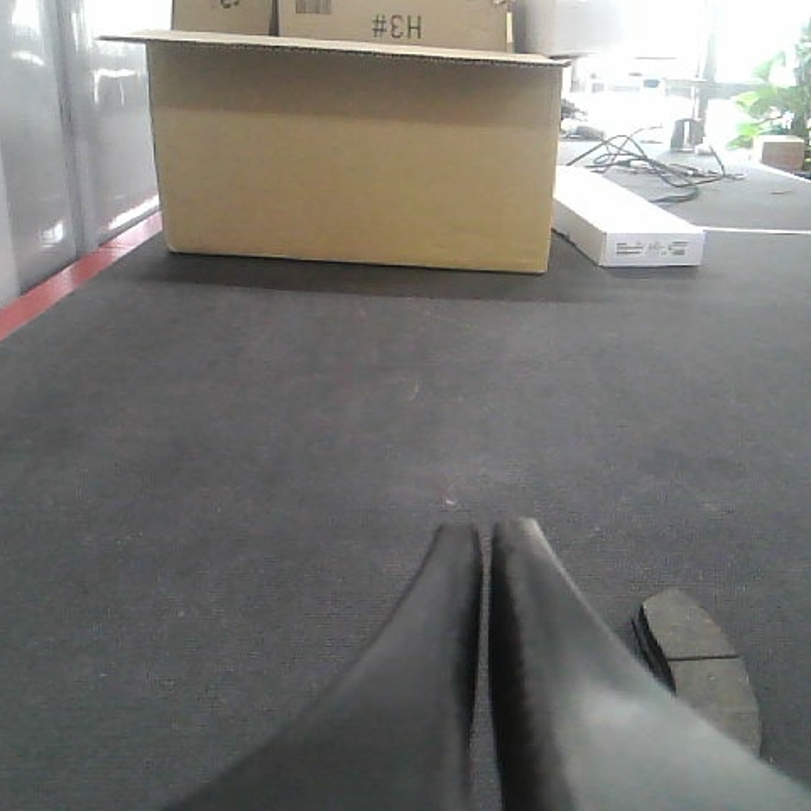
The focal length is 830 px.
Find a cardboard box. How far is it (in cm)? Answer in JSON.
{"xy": [301, 147], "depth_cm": 94.2}
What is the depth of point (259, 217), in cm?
97.3
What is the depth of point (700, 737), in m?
0.07
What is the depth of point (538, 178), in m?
0.96
